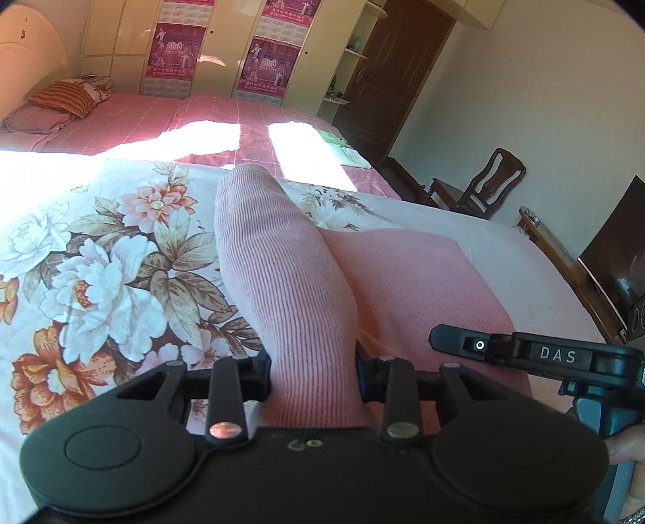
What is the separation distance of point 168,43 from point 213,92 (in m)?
0.59

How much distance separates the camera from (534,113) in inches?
67.35

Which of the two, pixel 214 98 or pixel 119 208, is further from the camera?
pixel 214 98

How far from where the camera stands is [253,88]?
2047mm

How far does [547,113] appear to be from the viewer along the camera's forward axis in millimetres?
1599

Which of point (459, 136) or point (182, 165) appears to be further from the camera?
point (459, 136)

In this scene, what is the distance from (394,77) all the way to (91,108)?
2847 millimetres

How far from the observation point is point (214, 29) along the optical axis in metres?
1.58

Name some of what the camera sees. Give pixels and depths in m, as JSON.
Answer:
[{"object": "pink ribbed garment", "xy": [282, 282], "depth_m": 0.141}, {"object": "floral bedspread", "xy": [101, 262], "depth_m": 0.234}]

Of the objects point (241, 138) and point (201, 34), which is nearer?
point (241, 138)

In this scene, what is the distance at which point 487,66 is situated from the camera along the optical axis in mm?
2034

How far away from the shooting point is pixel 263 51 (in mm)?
1830

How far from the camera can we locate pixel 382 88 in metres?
2.71

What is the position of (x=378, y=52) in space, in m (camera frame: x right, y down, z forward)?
(0.640, -2.251, 2.387)

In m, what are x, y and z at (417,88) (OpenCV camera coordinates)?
(1.164, -2.104, 2.789)

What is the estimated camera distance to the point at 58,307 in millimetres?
186

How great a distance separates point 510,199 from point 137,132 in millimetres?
2615

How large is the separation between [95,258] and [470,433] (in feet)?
1.02
